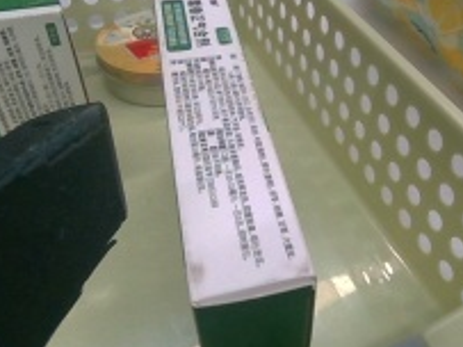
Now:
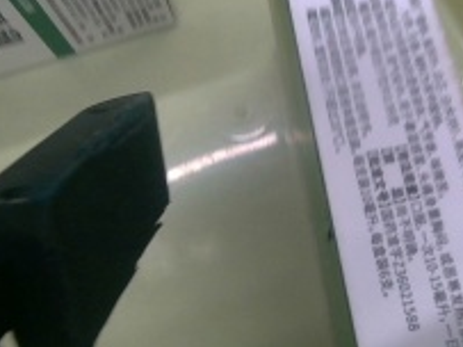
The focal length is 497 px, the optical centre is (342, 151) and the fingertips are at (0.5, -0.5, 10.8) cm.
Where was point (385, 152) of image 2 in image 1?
[209, 131]
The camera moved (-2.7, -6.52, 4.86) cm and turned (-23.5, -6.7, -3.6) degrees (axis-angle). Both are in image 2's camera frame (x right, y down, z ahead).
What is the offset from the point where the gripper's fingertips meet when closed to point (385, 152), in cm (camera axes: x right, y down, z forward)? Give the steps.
In image 1: (209, 131)
Lens distortion: small
Corrected for the turn = (209, 131) rotated by (23.5, 6.7, 3.6) degrees = (268, -94)
Shift in y = -94 - 152 = -246 px
Pixels from centre = -94 - 151 = -245 px
Depth = (focal length * move down - pixels from centre * move ahead) / shift = (497 * (-6.52) - (-245) * 4.86) / (-246) = (-3240.44 - (-1190.7)) / (-246) = -2049.74 / (-246) = 8.3 cm
Right of the camera = (x - centre x) * depth / focal length = (385 - 342) * 8.3 / 497 = 0.7 cm
Down from the camera = (y - centre y) * depth / focal length = (152 - 151) * 8.3 / 497 = 0.0 cm
Offset = (right, down, depth) - fingertips = (0.7, 0.0, 8.3) - (0.5, -0.5, 10.8) = (0.2, 0.5, -2.5) cm
Between the fingers? yes
